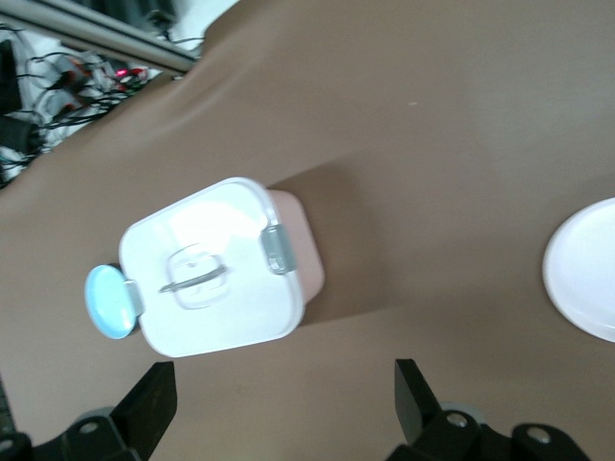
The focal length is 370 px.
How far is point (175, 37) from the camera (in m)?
0.715
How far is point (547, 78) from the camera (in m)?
0.465
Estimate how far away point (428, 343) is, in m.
0.580
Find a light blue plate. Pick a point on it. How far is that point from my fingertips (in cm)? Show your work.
Where the fingertips would meet: at (285, 367), depth ≈ 16.4 cm
Light blue plate: at (111, 309), depth ≈ 89.3 cm
Ahead = object depth - fingertip depth = 89.3 - 16.4 = 72.9 cm
Right of the fingertips ≈ -46.7 cm
Down from the fingertips ≈ 12.8 cm
Total distance = √(ahead² + right² + down²) = √(72.9² + (-46.7)² + 12.8²) = 87.5 cm
